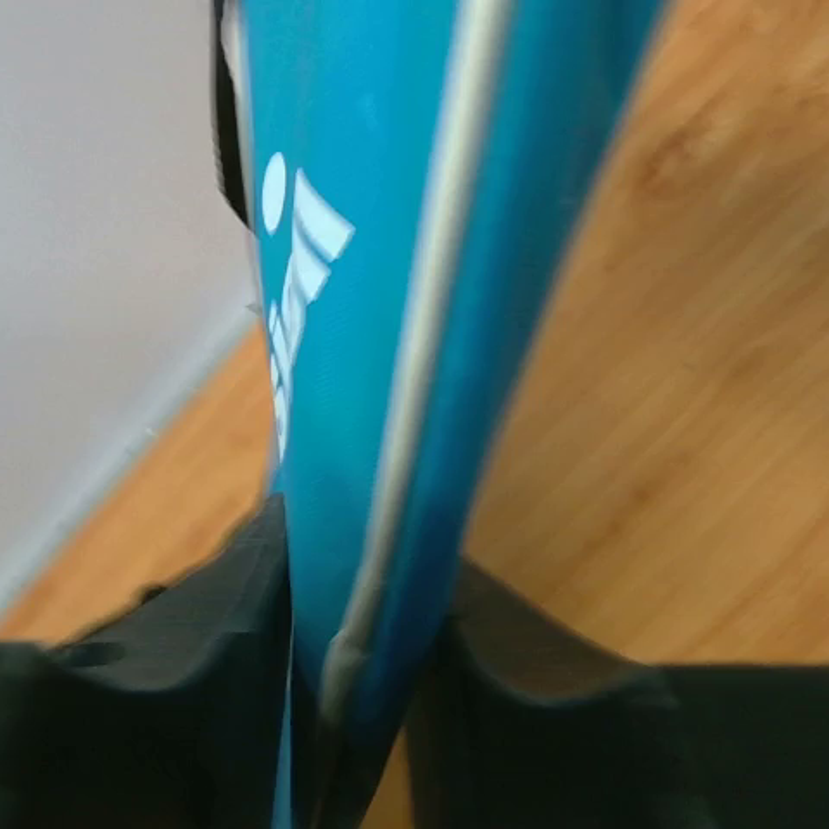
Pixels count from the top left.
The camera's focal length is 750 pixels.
* **depth to the blue fabric located at [367, 346]:** 7 centimetres
